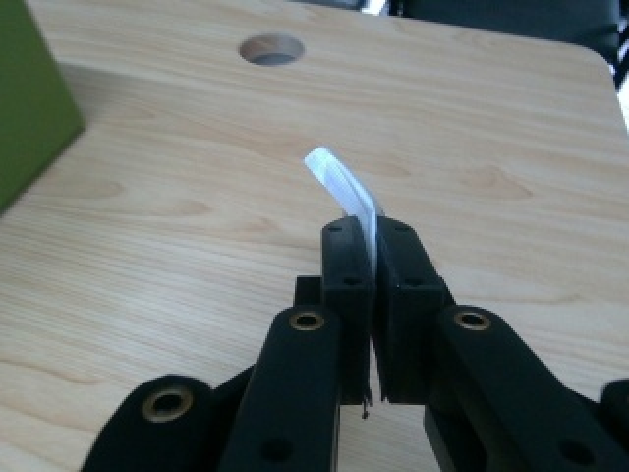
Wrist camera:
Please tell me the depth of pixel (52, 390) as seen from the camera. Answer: about 162 millimeters
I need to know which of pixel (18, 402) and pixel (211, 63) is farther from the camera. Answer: pixel (211, 63)
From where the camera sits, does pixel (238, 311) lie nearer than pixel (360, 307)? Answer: no
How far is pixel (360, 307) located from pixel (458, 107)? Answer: about 239 millimeters
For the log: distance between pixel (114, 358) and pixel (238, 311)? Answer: about 51 millimeters
